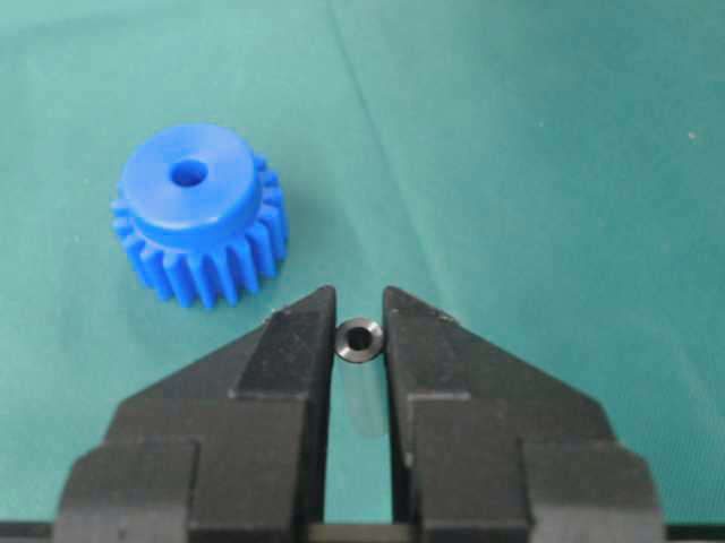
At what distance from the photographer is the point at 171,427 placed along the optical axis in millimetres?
87

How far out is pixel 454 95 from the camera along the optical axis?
0.345 metres

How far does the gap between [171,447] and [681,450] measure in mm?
220

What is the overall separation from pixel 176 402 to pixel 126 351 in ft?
0.641

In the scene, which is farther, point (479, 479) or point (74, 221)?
point (74, 221)

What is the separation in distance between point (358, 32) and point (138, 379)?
0.676ft

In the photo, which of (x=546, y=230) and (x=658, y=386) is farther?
(x=546, y=230)

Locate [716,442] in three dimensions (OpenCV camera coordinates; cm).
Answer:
(12.4, 5.6, 25.5)

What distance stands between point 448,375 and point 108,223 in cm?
24.0

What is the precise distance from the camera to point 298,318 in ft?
0.423

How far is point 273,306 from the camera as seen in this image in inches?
11.31

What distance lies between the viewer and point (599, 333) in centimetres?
27.8

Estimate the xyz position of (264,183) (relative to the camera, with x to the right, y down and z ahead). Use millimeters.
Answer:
(-36, -38, 281)

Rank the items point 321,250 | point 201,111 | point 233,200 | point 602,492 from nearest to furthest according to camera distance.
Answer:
point 602,492 < point 233,200 < point 321,250 < point 201,111

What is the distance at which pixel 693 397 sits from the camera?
264 millimetres

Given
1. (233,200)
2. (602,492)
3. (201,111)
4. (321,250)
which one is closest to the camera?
(602,492)

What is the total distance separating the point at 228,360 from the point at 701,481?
0.202 m

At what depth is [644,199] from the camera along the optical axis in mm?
311

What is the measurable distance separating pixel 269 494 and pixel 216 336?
20.5 cm

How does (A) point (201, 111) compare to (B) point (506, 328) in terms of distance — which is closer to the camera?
(B) point (506, 328)

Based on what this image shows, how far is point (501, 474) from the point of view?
79mm

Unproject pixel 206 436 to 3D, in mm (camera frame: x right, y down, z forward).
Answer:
(-18, 18, 85)

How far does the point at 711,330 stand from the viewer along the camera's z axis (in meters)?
0.278
